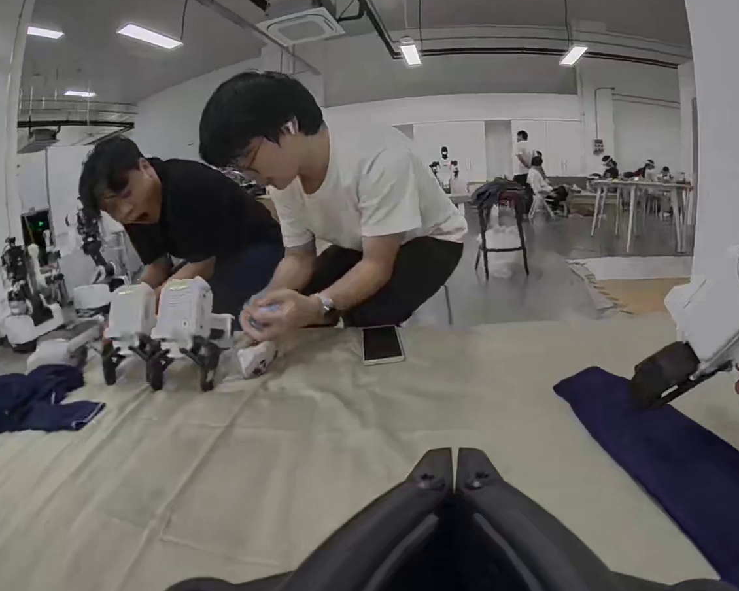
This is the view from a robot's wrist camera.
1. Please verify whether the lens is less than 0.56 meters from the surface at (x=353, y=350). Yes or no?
no
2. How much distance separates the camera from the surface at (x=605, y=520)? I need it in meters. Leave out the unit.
0.252
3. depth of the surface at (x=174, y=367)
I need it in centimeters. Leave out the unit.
73.6
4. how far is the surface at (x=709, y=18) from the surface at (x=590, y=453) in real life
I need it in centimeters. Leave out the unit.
137.7
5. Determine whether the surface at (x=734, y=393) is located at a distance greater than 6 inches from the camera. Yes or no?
yes
